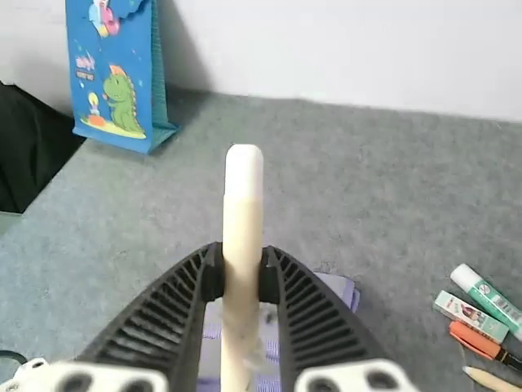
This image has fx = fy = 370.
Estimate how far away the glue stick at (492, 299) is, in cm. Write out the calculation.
Real span ≈ 2.0 cm
Endpoints: (484, 309), (499, 292)
Span in the image = √((499 − 484)² + (309 − 292)²) = 23 px
Distance from the camera = focal length × real span / span in the image = 370 × 2.0 / 23 = 32.2 cm
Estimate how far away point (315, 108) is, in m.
0.57
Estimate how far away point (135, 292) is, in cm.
46.5
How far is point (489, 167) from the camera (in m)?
0.43
